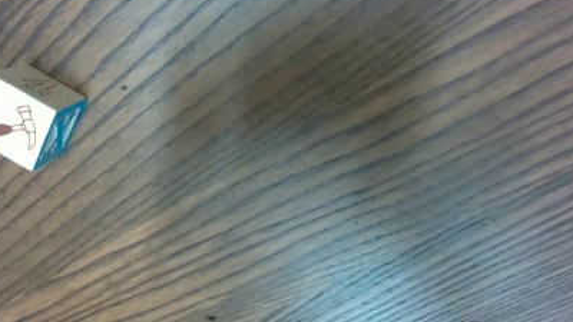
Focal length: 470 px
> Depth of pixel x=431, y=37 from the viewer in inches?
7.4
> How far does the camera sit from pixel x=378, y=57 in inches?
7.5
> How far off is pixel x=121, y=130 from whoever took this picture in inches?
7.9
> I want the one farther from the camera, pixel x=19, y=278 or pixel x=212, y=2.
pixel x=19, y=278
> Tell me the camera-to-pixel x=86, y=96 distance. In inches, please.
7.7
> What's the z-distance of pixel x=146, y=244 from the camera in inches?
8.6
